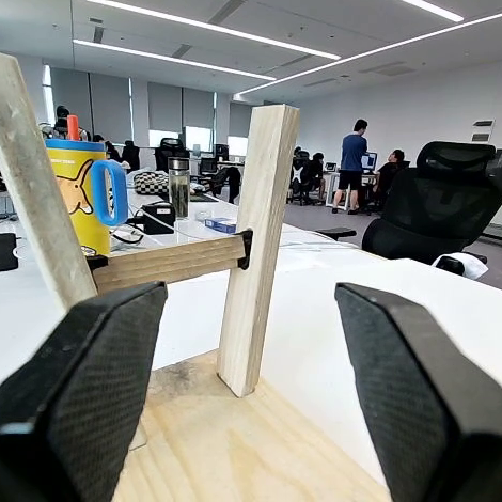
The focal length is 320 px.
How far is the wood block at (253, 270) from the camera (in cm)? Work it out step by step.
Physical size ≈ 21.5 cm
Opposite edges: (236, 394), (277, 106)
Size in the image = √((277 - 236)² + (394 - 106)²) = 291 px
Depth = focal length · physical size / size in the image = 320 · 21.5 / 291 = 23.6 cm
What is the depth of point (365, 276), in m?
0.61
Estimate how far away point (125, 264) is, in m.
0.19
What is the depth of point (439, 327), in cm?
6.8
